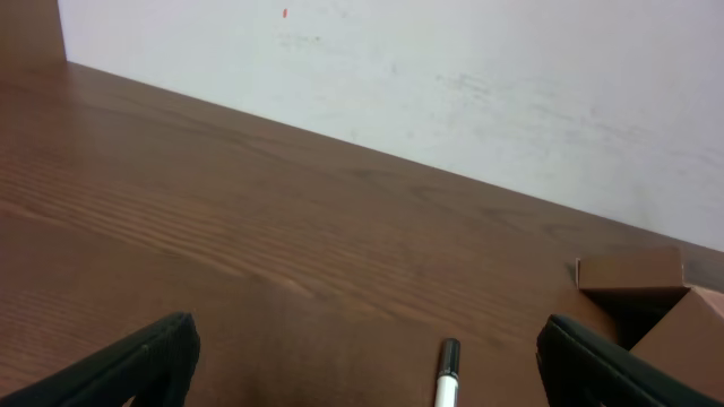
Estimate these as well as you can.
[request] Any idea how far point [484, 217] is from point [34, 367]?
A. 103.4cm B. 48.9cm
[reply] B
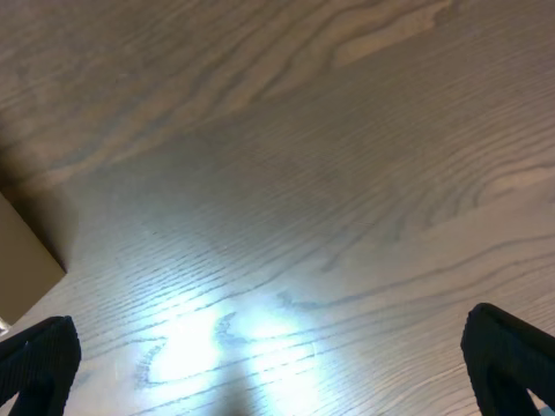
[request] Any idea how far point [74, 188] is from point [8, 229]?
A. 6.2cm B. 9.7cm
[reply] A
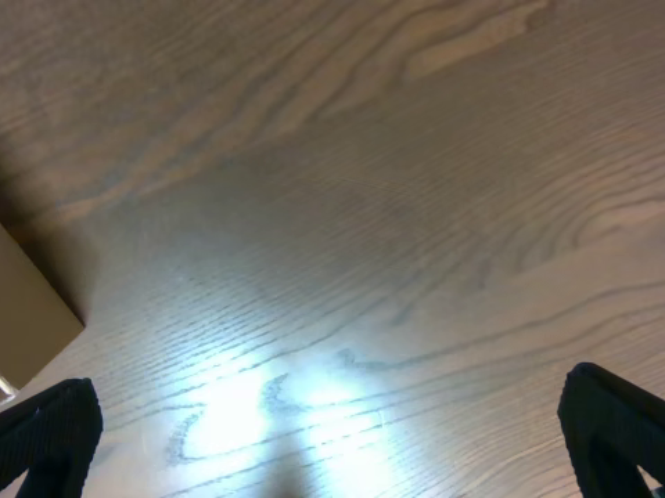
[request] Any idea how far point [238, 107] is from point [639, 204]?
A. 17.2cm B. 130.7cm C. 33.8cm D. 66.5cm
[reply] C
